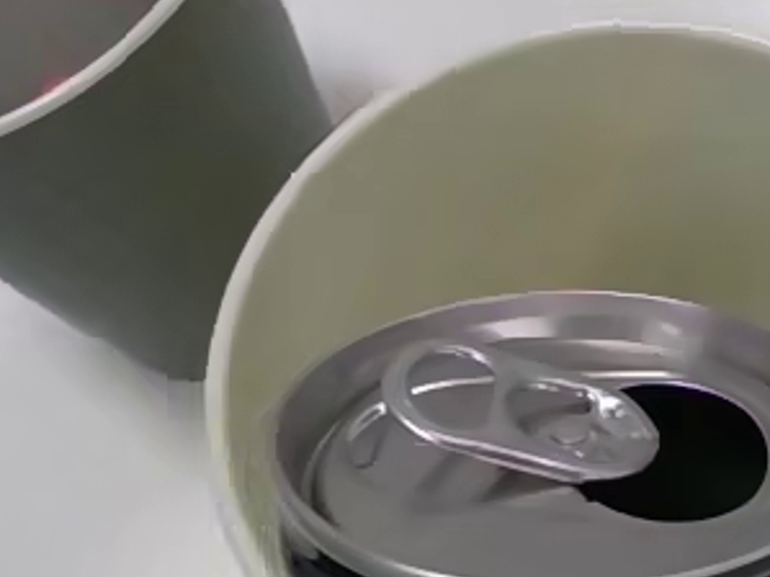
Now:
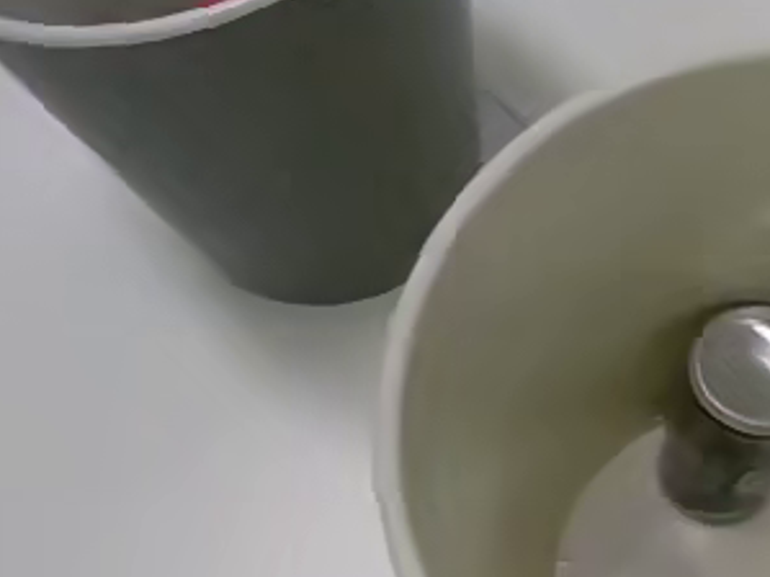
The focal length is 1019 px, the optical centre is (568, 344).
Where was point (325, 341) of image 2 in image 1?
hidden
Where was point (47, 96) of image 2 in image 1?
out of view
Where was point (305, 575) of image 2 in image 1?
out of view
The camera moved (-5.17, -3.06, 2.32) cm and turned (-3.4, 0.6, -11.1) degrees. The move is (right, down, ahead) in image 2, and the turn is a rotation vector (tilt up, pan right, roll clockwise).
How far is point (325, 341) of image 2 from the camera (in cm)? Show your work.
Match in image 1: hidden, so can't triangulate
Depth ~ 50.1 cm
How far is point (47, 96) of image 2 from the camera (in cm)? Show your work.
Match in image 1: out of view, so can't triangulate
Depth ~ 33.2 cm
